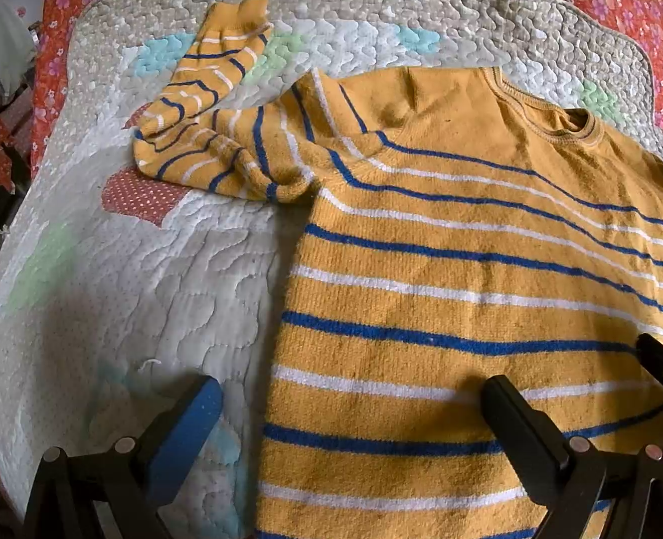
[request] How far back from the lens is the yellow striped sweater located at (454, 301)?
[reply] 11.4 centimetres
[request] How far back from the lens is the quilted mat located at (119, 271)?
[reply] 14.6 centimetres
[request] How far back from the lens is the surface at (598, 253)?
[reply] 13.7 centimetres
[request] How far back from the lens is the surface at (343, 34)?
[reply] 25.9 centimetres
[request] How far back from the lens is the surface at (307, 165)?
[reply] 15.6 centimetres
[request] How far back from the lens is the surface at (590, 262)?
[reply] 13.0 centimetres
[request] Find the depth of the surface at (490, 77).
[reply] 22.7 centimetres
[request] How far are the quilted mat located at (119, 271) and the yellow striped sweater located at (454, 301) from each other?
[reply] 17.3 centimetres
